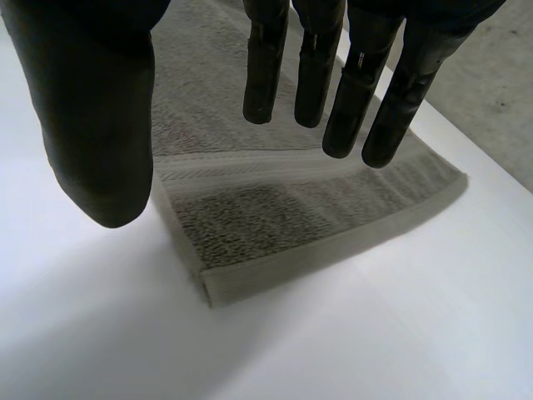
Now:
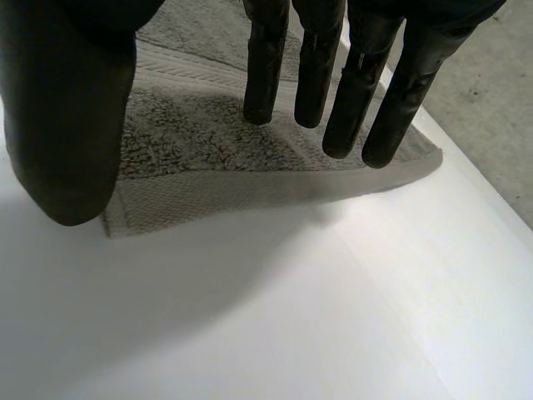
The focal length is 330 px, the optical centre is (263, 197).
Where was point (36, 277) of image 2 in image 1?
[178, 345]
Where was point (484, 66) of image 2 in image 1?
[508, 78]
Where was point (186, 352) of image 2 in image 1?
[269, 386]
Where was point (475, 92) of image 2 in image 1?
[502, 104]
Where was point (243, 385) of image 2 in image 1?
out of view
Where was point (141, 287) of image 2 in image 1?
[237, 344]
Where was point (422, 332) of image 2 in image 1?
[445, 357]
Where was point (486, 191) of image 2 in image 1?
[523, 200]
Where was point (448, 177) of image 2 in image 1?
[476, 197]
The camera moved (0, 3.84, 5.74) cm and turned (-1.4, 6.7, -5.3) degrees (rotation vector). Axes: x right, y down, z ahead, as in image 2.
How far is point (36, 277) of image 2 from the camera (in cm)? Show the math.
Same point in image 1: (178, 345)
Lens distortion: small
With the camera's turn undone = (178, 345) rotated by (1.4, -6.7, 5.3) degrees = (123, 331)
Disparity in x = 123 - 36 = 87 px
Pixels from centre = 123 - 263 = -140 px
Depth = (focal length × move right - pixels from centre × move ahead) / disparity = (330 × 0 - (-140) × 5.74) / 87 = (0 - (-803.6)) / 87 = 803.6 / 87 = 9.2 cm
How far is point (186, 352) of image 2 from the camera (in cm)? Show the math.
Same point in image 1: (269, 386)
Lens distortion: small
With the camera's turn undone = (269, 386) rotated by (1.4, -6.7, 5.3) degrees = (213, 375)
Disparity in x = 213 - 186 = 27 px
Pixels from centre = 213 - 263 = -50 px
Depth = (focal length × move right - pixels from centre × move ahead) / disparity = (330 × 0 - (-50) × 5.74) / 27 = (0 - (-287)) / 27 = 287 / 27 = 10.6 cm
